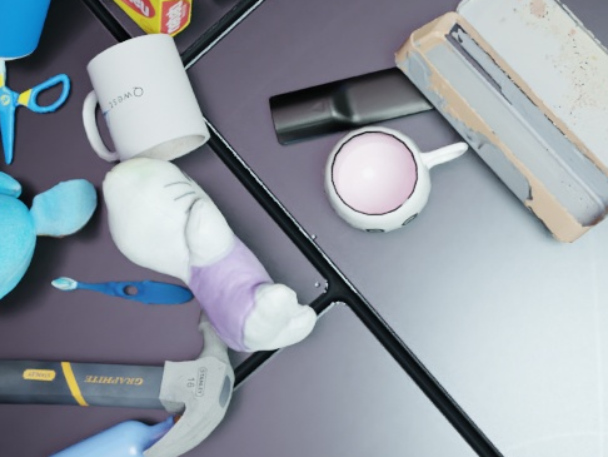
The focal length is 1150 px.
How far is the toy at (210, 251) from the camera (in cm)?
96.9
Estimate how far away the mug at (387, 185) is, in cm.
96.9
